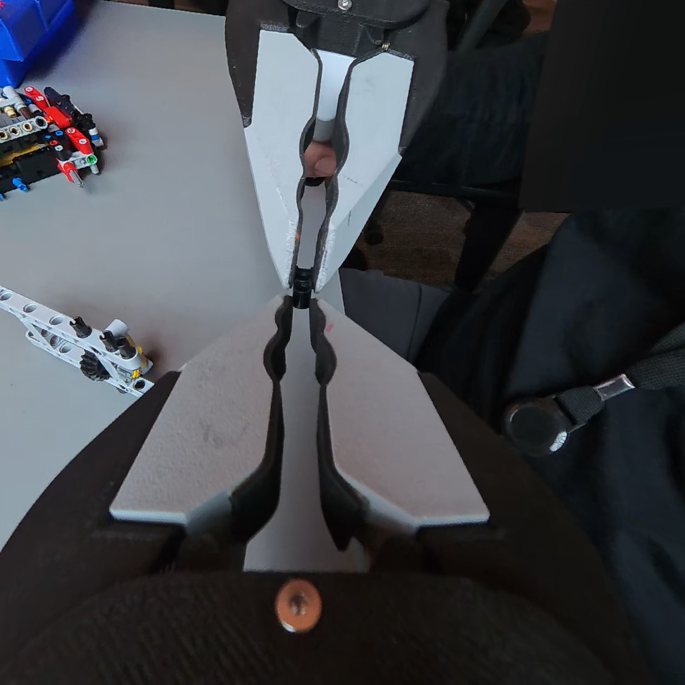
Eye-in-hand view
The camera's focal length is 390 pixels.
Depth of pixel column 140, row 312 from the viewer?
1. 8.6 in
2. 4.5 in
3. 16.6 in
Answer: 1
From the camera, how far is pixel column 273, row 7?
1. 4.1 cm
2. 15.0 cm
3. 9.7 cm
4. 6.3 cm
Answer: 2
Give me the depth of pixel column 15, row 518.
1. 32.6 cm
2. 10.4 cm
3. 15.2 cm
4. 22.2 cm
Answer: 3
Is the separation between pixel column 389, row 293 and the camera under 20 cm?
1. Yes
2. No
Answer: 2
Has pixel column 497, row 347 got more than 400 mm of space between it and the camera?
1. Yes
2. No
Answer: 2
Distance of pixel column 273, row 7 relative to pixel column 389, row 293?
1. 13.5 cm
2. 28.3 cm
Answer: 2
